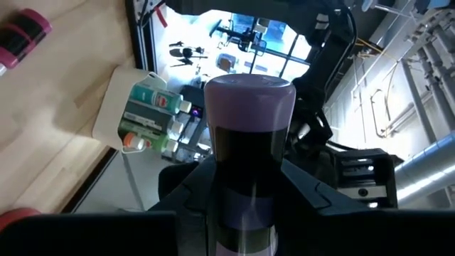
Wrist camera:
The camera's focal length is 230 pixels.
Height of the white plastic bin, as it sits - 0.072 metres
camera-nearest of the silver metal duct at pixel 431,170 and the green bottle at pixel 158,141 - The green bottle
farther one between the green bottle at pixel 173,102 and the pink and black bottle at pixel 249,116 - The green bottle
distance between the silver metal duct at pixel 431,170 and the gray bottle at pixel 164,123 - 2.329 metres
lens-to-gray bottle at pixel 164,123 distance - 0.572 metres
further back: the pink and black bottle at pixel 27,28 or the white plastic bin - The white plastic bin
